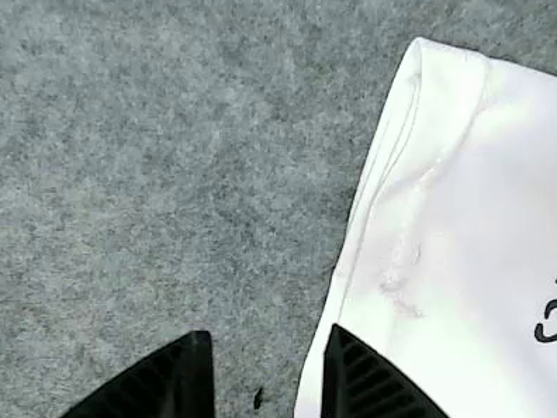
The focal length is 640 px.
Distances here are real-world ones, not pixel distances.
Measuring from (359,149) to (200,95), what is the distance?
0.04 meters

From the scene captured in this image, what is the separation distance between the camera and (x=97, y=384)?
19.1 cm

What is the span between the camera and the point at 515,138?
176mm

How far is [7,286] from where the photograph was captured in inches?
7.20

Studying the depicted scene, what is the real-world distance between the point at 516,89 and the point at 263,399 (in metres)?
0.11

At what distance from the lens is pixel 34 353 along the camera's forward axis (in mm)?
188

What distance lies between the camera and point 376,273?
0.18m

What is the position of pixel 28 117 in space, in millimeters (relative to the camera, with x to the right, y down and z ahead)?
(-68, -25, 172)

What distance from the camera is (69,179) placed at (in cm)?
17.6

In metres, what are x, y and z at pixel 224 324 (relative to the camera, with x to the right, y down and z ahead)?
(-0.016, 0.034, 0.188)

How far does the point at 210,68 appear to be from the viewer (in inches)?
6.72

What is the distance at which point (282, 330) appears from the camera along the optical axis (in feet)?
0.62

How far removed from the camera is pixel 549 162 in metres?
0.18

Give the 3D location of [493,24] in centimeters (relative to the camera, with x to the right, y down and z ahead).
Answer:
(5.5, -4.7, 17.2)

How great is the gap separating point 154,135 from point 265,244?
0.143 feet

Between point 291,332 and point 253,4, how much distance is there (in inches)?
3.63

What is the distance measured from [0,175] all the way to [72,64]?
0.04m

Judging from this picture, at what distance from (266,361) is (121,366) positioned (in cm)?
4.4
